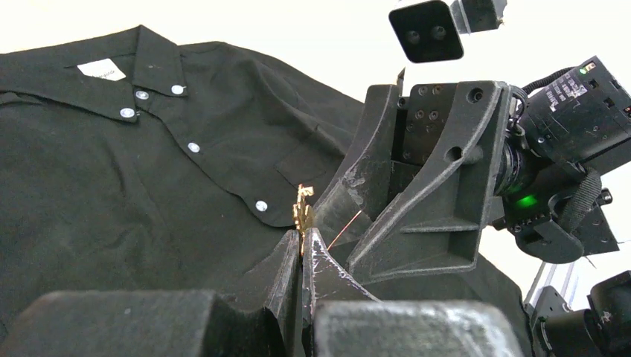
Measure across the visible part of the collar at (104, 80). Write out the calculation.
True span ~ 13.9 cm
Endpoints: (33, 95), (181, 64)
Apparent span = sqrt((181 - 33)**2 + (95 - 64)**2) = 151 px
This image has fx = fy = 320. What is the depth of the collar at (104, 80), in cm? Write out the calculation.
Depth = focal length * true span / apparent span = 320 * 13.9 / 151 = 29.5 cm
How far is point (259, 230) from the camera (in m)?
0.31
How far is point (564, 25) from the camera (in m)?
0.53
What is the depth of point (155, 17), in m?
0.40
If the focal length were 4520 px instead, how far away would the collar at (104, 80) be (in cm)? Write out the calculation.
Depth = focal length * true span / apparent span = 4520 * 13.9 / 151 = 416.1 cm
